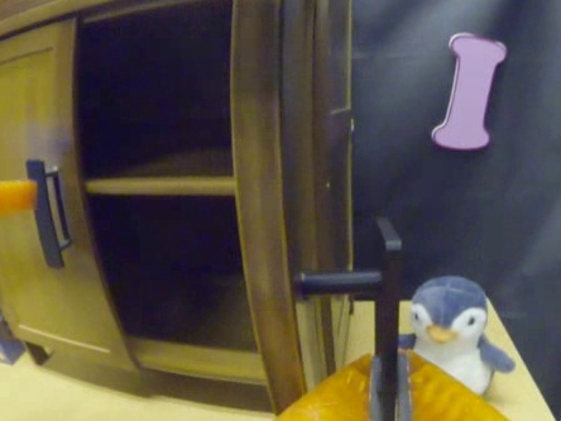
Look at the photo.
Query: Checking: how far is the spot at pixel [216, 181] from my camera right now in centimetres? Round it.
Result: 39
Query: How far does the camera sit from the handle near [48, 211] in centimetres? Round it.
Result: 42
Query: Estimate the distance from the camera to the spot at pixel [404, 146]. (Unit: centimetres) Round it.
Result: 87
